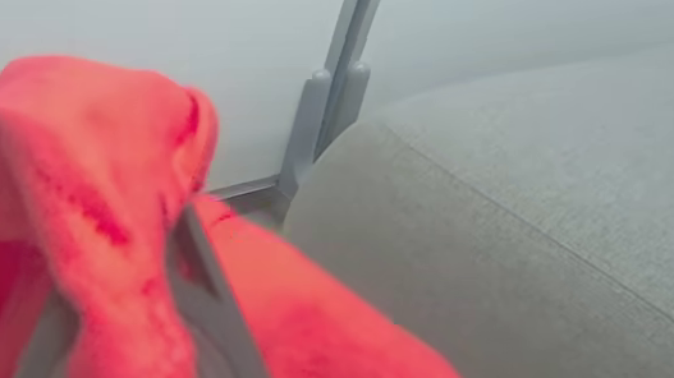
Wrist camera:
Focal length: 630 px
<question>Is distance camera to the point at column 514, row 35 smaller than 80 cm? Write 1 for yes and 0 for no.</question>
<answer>0</answer>
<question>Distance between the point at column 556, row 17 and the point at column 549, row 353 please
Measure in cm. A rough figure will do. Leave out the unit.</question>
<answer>87</answer>
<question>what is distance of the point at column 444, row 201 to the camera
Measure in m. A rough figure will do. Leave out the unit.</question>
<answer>0.49</answer>
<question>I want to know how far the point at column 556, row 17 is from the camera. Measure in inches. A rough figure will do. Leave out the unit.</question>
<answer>46</answer>
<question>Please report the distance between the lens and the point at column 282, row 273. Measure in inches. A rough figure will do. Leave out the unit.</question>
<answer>4</answer>
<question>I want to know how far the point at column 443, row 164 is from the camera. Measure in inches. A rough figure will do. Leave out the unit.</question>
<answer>20</answer>
